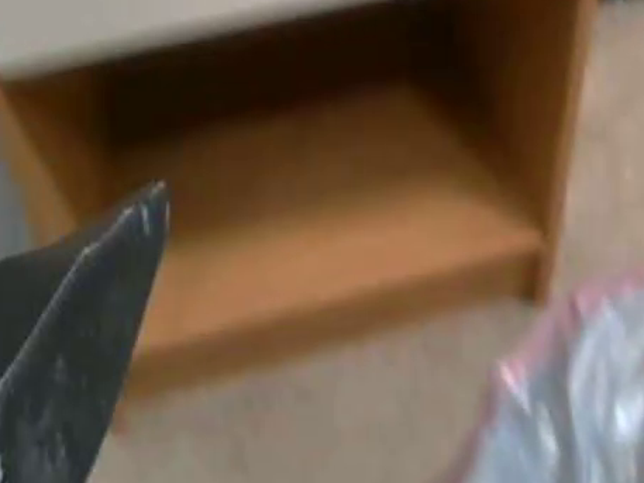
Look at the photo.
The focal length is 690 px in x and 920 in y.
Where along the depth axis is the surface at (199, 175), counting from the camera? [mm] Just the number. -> 651
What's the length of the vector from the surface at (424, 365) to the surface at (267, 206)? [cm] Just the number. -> 17.5
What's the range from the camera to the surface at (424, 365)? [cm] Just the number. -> 59.7
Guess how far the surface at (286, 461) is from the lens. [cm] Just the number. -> 56.3
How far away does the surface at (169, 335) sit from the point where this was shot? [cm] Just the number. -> 55.9
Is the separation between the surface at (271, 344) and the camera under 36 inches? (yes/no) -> Yes
